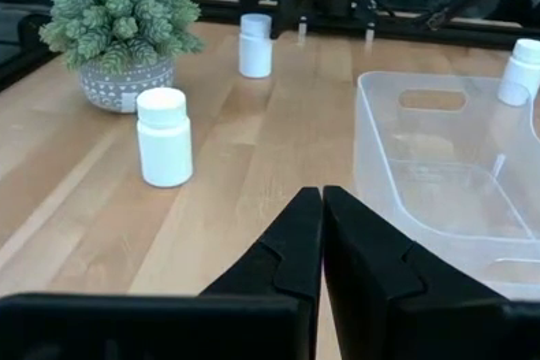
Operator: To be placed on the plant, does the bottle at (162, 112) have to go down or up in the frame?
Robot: up
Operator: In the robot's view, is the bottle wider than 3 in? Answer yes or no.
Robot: no
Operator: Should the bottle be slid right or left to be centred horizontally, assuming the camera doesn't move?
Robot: right
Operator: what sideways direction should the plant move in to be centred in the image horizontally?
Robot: right
